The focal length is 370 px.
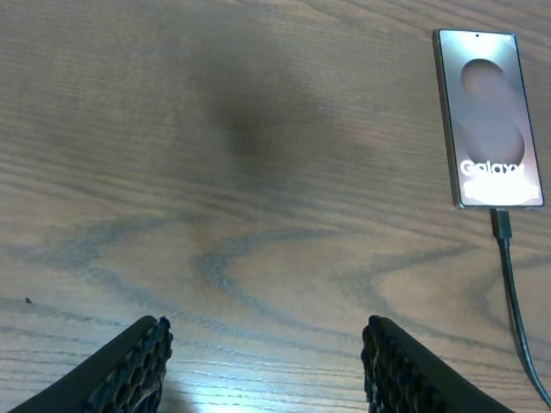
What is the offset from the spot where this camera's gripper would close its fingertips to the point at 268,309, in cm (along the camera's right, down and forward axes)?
(-0.2, 3.7, 16.1)

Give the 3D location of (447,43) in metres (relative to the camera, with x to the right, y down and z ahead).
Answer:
(0.149, -0.142, 0.325)

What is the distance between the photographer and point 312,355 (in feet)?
0.839

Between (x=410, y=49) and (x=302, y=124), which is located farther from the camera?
(x=410, y=49)

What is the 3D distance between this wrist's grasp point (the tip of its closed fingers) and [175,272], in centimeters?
16.8

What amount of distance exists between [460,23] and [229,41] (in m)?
0.215

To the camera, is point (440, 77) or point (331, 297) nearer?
point (331, 297)

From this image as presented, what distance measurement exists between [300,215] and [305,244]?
0.87 inches

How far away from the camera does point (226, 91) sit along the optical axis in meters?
0.285

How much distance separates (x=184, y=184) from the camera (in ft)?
0.864

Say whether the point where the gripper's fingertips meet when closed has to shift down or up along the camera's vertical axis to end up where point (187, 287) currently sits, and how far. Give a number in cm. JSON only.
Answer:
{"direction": "down", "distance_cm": 2.1}

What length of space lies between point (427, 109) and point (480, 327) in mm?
178

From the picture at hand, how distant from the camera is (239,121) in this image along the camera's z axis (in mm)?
281

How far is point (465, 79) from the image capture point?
0.321 meters

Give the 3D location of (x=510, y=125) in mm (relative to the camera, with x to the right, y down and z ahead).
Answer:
(199, -69, 318)

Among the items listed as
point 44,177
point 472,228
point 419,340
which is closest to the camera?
point 44,177

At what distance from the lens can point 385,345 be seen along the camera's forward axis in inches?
3.35

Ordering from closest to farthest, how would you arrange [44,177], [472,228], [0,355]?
1. [0,355]
2. [44,177]
3. [472,228]

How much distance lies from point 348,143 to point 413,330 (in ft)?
0.485

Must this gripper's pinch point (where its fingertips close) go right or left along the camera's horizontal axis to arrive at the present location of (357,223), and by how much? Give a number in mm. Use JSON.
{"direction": "right", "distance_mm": 64}

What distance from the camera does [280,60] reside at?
299 millimetres

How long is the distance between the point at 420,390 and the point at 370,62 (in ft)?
0.971

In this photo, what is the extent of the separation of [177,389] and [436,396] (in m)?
0.214

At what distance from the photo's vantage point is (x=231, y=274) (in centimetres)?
25.7

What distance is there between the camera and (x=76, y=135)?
10.08 inches

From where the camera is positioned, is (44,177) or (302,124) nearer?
(44,177)

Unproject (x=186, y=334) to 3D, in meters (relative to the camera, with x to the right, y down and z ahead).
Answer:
(-0.059, 0.084, 0.243)
